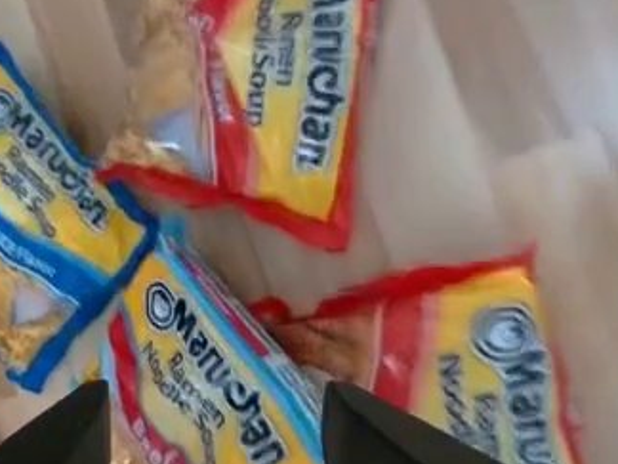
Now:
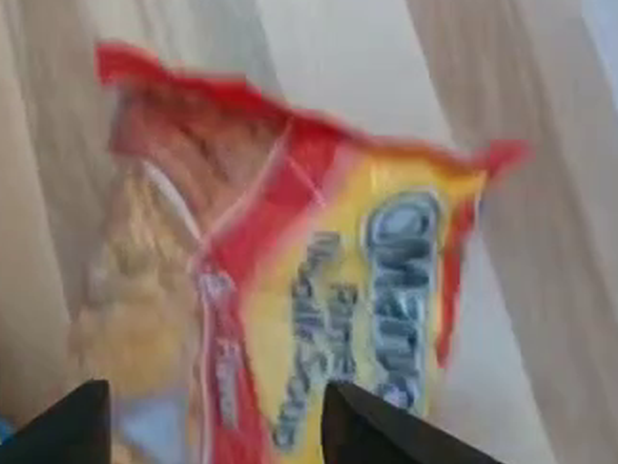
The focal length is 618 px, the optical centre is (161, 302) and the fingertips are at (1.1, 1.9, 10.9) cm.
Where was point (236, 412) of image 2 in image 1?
[229, 114]
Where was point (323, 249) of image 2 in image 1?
out of view
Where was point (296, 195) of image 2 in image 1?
out of view
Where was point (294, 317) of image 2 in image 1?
[255, 38]
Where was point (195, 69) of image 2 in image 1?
out of view
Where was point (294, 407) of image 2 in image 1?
[257, 95]
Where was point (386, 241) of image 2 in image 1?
out of view
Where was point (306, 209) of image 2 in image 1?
out of view
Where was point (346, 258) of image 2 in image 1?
out of view
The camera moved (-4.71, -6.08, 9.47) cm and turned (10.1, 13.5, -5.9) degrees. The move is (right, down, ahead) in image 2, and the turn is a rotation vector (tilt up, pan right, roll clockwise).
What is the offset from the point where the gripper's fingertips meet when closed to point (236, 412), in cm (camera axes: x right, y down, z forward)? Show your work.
Match in image 1: (229, 114)
Lens distortion: small
With the camera's turn undone = (229, 114) rotated by (-10.1, -13.5, 5.9) degrees = (96, 229)
Disparity in y = 229 - 412 = -183 px
Pixels from centre = 229 - 302 = -73 px
Depth = (focal length × move down - pixels from centre × move ahead) / disparity = (618 × (-6.08) - (-73) × 9.47) / (-183) = (-3757.44 - (-691.31)) / (-183) = -3066.13 / (-183) = 16.8 cm
Right of the camera = (x - centre x) × depth / focal length = (236 - 161) × 16.8 / 618 = 2.0 cm
Down from the camera = (y - centre y) × depth / focal length = (412 - 302) × 16.8 / 618 = 3.0 cm
From the fingertips = (right, down, depth) - fingertips = (2.0, 3.0, 16.8) - (1.1, 1.9, 10.9) = (0.9, 1.1, 5.9) cm
Between the fingers? no
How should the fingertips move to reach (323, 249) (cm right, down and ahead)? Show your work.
Match in image 1: out of view, so can't triangulate
Depth by eye ≈ 16.6 cm
Right of the camera = (x - centre x) × depth / focal length = (323 - 161) × 16.6 / 618 = 4.4 cm
Down from the camera = (y - centre y) × depth / focal length = (249 - 302) × 16.6 / 618 = -1.4 cm
From the fingertips = (right, down, depth) - fingertips = (4.4, -1.4, 16.6) - (1.1, 1.9, 10.9) = (3.3, -3.3, 5.7) cm
Between the fingers? no
